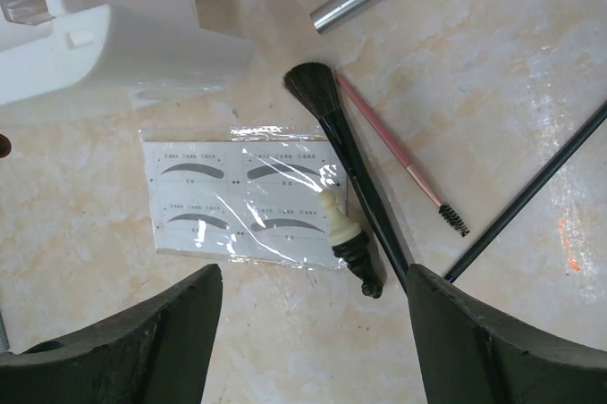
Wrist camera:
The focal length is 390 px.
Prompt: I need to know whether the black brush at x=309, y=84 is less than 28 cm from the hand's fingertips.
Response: Yes

